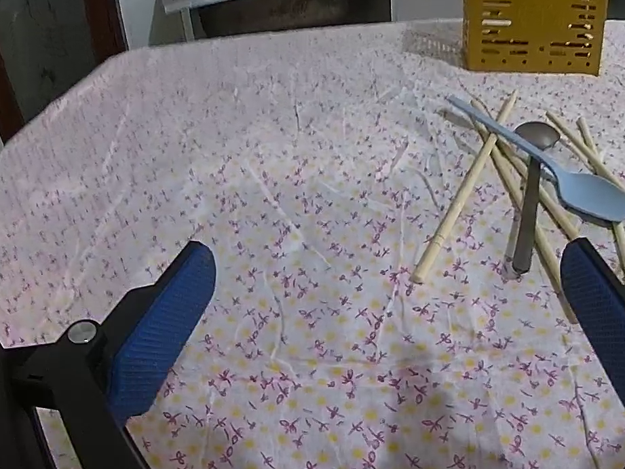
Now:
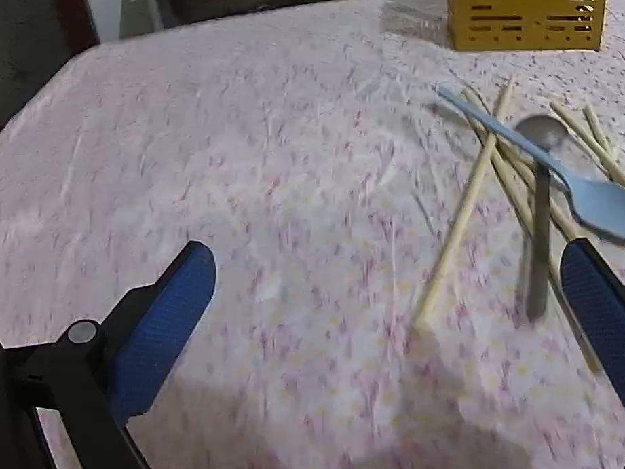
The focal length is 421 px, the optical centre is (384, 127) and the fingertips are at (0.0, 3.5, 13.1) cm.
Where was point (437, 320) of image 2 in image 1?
[436, 272]
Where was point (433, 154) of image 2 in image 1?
[442, 148]
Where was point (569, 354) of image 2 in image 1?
[549, 306]
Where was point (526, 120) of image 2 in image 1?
[524, 125]
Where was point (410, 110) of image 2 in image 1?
[423, 114]
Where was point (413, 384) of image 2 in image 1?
[413, 318]
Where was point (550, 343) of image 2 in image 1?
[533, 295]
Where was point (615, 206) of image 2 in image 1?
[597, 194]
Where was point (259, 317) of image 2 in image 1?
[283, 264]
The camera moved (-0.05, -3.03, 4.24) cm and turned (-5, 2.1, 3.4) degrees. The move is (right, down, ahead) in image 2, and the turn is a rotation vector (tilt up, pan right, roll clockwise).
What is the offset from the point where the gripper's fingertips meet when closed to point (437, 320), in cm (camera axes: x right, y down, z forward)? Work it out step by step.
Match in image 1: (436, 272)
Lens distortion: too large to triangulate
Estimated depth ~ 16.9 cm
Right of the camera ~ 2.3 cm
Down from the camera ~ 8.4 cm
From the fingertips = (right, down, depth) - fingertips = (2.3, 8.4, 16.9) - (0.0, 3.5, 13.1) = (2.3, 4.9, 3.8) cm
Is that point where the fingertips would close? no
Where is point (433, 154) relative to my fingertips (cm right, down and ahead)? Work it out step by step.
Match in image 1: (442, 148)
Lens distortion: small
Corrected for the turn = (442, 148) rotated by (5, -2.1, -3.4) degrees = (426, 108)
Parallax in y = 108 - 154 = -46 px
Pixels from centre = 108 - 127 = -19 px
Depth = (focal length * move down - pixels from centre * move ahead) / parallax = (421 * (-3.03) - (-19) * 4.24) / (-46) = (-1275.63 - (-80.56)) / (-46) = -1195.07 / (-46) = 26.0 cm
Right of the camera = (x - centre x) * depth / focal length = (433 - 384) * 26.0 / 421 = 3.0 cm
Down from the camera = (y - centre y) * depth / focal length = (154 - 127) * 26.0 / 421 = 1.7 cm
From the fingertips = (right, down, depth) - fingertips = (3.0, 1.7, 26.0) - (0.0, 3.5, 13.1) = (3.0, -1.8, 12.9) cm
Is that point where the fingertips would close? no
